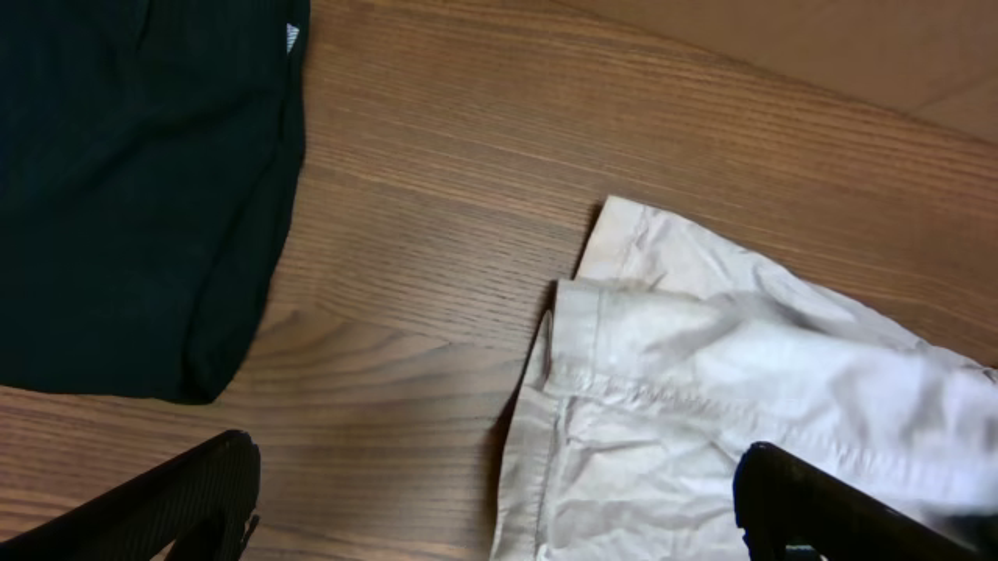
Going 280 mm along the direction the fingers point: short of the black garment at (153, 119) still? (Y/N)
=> N
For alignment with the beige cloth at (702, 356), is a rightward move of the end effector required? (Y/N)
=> Y
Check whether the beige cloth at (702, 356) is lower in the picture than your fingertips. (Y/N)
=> N.
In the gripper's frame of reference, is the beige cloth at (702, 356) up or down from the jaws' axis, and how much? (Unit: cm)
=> In the end effector's frame, the vertical correction needed to align with the beige cloth at (702, 356) is 10.8 cm down.
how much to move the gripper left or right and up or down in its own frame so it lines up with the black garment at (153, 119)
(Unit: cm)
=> It's 18.2 cm left and 3.3 cm up in the gripper's frame.
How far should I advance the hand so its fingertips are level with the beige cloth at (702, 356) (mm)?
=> Around 192 mm forward.
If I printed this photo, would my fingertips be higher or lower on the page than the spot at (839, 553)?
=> The fingertips are higher in the photo.
